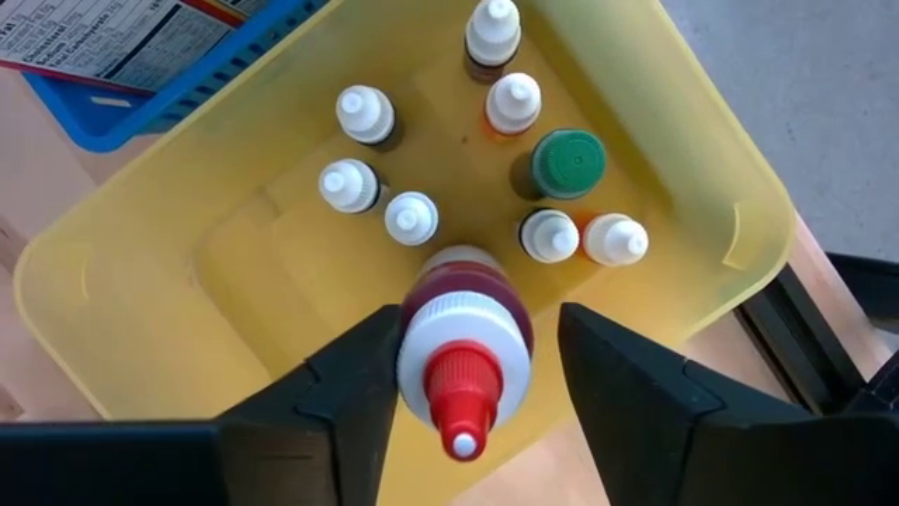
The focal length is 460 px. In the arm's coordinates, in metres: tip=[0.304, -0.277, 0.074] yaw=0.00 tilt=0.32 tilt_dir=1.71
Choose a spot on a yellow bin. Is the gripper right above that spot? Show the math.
Yellow bin: at (169, 253)
Going straight down, the gripper lands at: (489, 330)
Error right in the picture: about -0.122 m
Error up in the picture: about 0.014 m
Picture right, in the arm's axes = (cos(yaw), sin(yaw)) = (cos(0.00), sin(0.00)) = (1.000, 0.000)
Picture up, in the arm's axes = (-sin(yaw), cos(yaw)) = (0.000, 1.000)
Move = error right * picture right + error up * picture up = -0.122 * (1.000, 0.000) + 0.014 * (0.000, 1.000) = (-0.122, 0.014) m
New position = tip + move = (0.304, -0.277) + (-0.122, 0.014) = (0.182, -0.263) m
Distance to move = sqrt((-0.122)^2 + 0.014^2) = 0.123 m
Lined up (within 0.02 m)? 0.123 >= 0.02, so no
